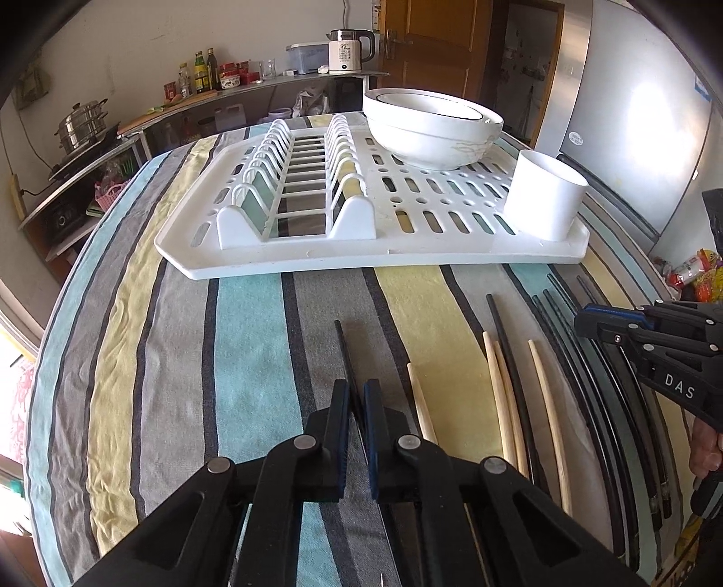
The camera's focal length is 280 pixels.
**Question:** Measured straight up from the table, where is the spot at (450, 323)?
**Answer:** 0.0 cm.

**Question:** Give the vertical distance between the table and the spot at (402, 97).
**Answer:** 7.5 cm.

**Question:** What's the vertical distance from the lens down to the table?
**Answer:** 12.8 cm.

